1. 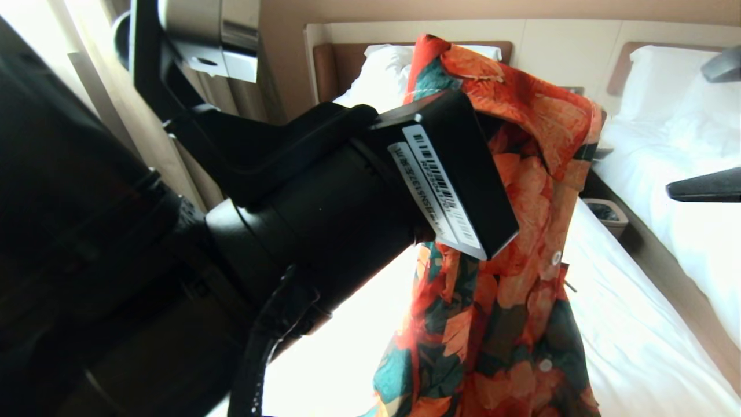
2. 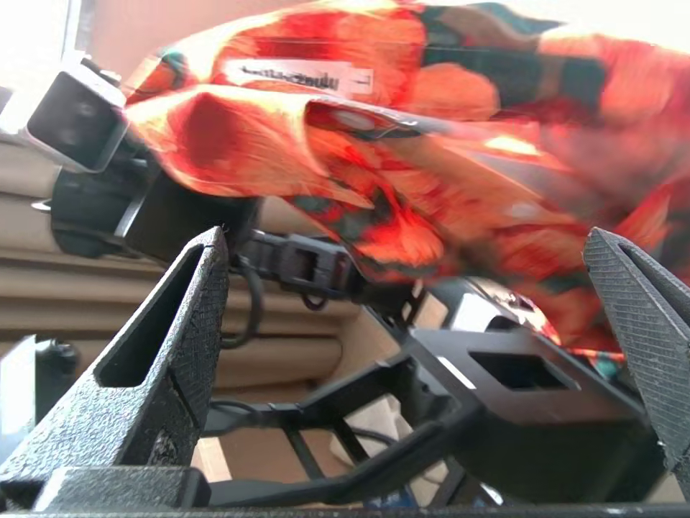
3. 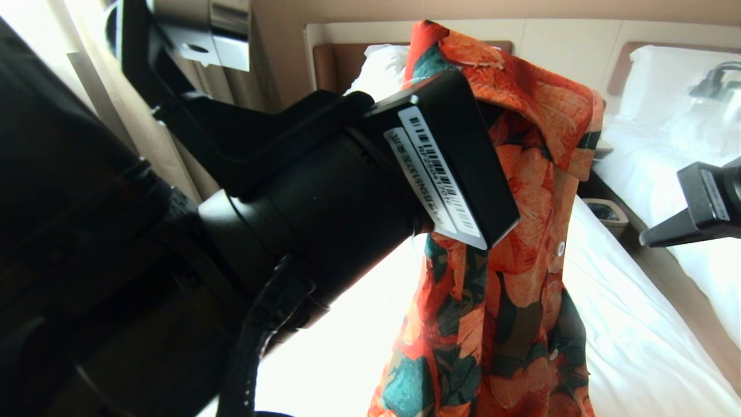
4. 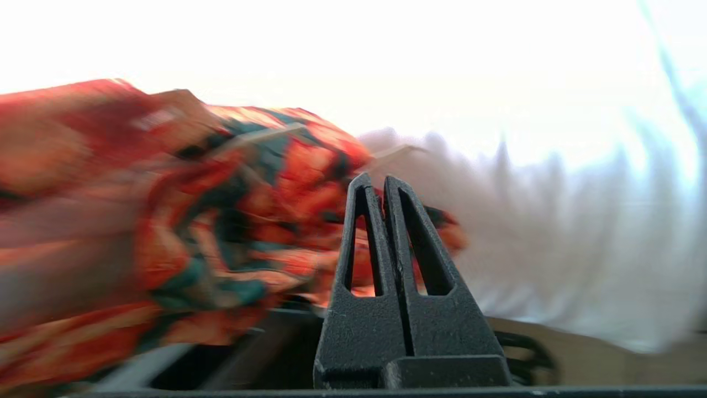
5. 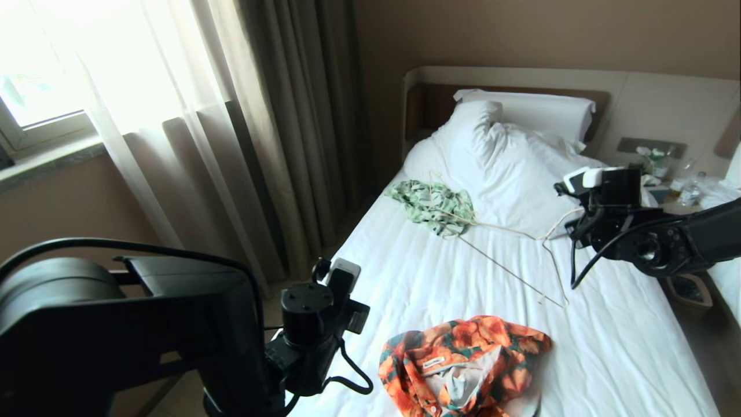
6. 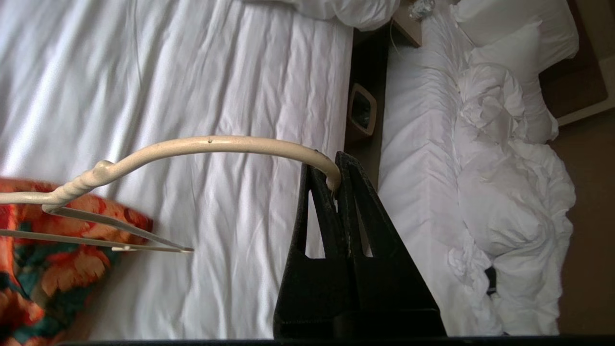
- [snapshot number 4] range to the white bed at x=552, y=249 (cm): 42.5
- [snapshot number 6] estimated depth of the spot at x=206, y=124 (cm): 55.0
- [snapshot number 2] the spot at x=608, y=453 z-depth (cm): 46.1
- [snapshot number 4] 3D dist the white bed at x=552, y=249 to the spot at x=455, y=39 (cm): 27.1
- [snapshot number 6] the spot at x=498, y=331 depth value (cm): 101.5
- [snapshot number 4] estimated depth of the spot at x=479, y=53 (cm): 40.6
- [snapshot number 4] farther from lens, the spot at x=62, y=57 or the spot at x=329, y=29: spot at x=62, y=57
